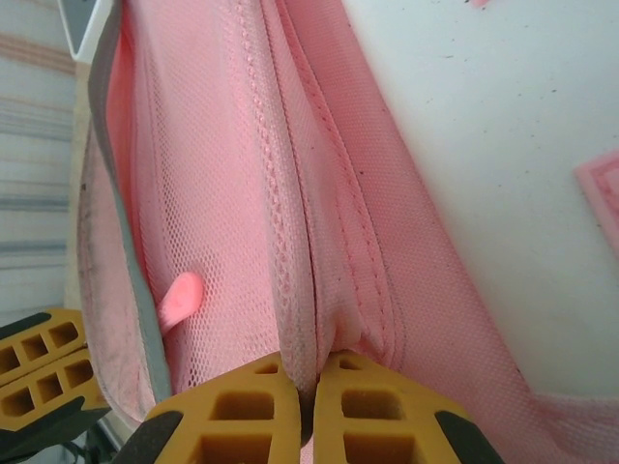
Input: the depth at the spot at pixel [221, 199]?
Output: about 12.1 cm
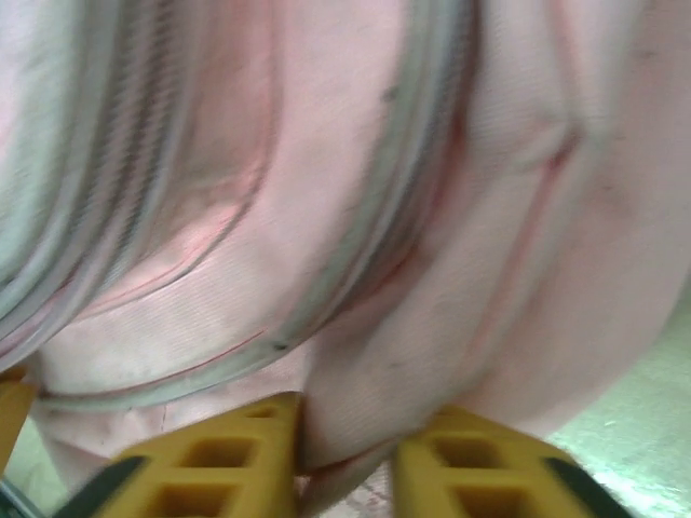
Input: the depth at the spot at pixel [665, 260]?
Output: about 10.6 cm
